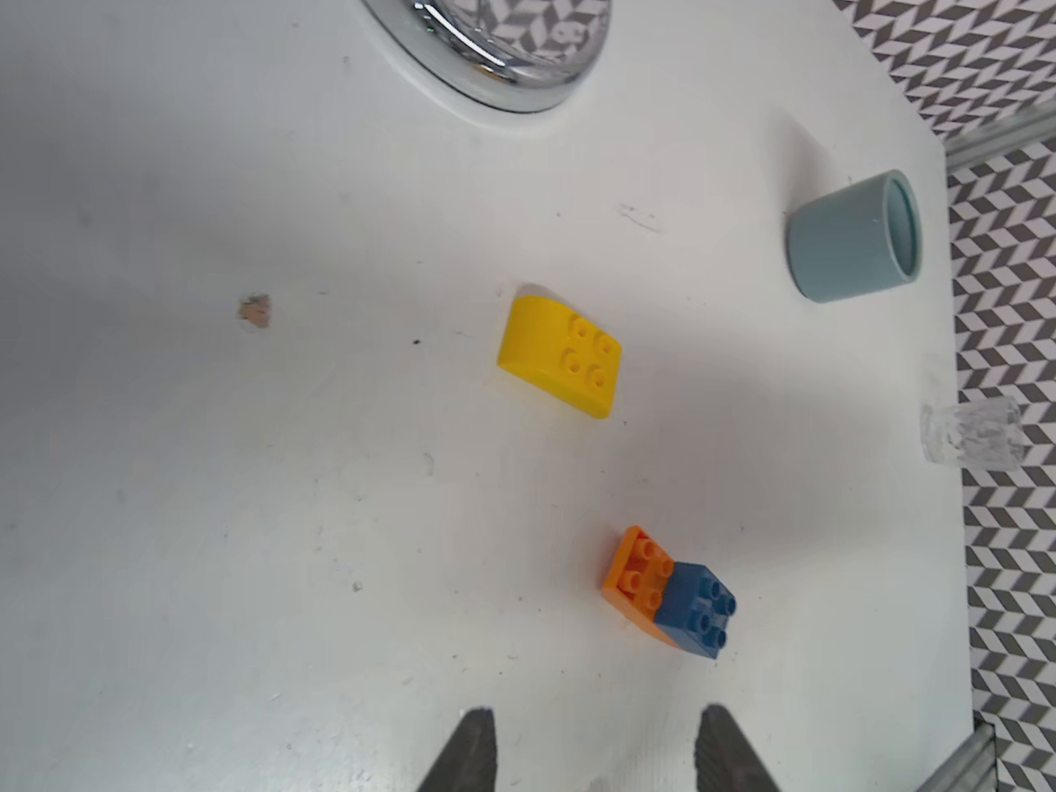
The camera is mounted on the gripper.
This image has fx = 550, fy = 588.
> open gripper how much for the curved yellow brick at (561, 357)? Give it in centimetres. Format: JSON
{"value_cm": 3.8}
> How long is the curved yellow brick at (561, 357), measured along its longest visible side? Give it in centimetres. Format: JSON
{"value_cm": 6.2}
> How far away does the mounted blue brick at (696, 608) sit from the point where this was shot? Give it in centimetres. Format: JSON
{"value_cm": 27.1}
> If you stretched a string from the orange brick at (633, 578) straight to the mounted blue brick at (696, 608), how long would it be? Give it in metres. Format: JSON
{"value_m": 0.034}
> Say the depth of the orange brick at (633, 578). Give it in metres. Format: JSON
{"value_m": 0.271}
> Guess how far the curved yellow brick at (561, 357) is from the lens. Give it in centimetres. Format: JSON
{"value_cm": 25.1}
